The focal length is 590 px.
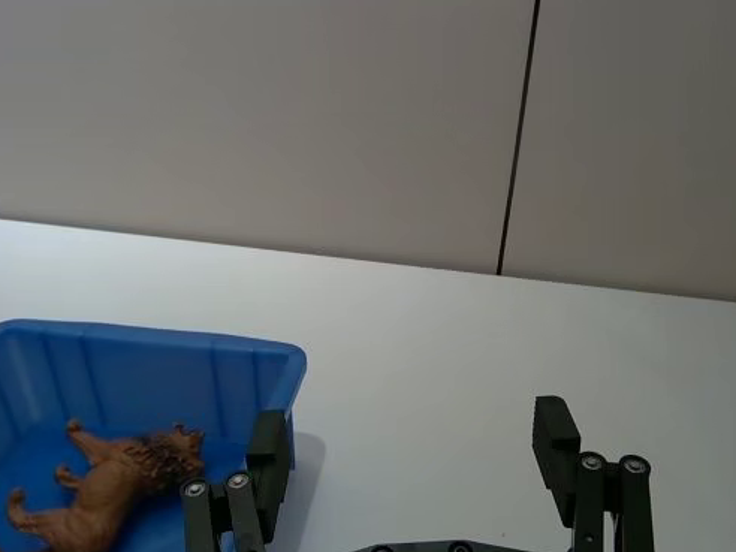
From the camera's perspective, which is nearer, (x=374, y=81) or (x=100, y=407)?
(x=100, y=407)

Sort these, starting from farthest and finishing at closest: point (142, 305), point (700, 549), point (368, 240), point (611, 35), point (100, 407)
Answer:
point (368, 240)
point (142, 305)
point (611, 35)
point (100, 407)
point (700, 549)

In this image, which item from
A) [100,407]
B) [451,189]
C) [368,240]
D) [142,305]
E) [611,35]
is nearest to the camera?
[100,407]

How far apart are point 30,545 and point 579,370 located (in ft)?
1.149

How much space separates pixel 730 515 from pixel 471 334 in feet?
0.678

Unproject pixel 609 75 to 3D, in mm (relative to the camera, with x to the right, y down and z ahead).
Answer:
(189, -157, 450)

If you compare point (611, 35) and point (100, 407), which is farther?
point (611, 35)

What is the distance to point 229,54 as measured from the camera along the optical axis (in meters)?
0.501

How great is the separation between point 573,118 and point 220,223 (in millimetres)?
339

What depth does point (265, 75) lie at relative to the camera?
504 mm

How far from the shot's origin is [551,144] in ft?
1.589

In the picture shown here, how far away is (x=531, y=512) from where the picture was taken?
1.038 ft

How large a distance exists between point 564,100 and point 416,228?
6.64 inches

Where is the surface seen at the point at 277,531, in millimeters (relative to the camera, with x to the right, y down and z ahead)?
(-46, 131, 305)

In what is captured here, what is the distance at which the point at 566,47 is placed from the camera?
44.7 centimetres

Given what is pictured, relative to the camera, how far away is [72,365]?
1.112ft

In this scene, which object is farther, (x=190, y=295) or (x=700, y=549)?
(x=190, y=295)

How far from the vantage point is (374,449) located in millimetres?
355

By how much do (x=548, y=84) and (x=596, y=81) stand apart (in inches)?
1.45

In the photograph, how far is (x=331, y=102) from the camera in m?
0.505

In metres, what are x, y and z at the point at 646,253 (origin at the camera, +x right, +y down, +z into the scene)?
(0.248, -0.020, 0.511)

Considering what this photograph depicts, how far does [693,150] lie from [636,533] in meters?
0.420

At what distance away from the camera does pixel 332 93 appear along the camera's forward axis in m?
0.501
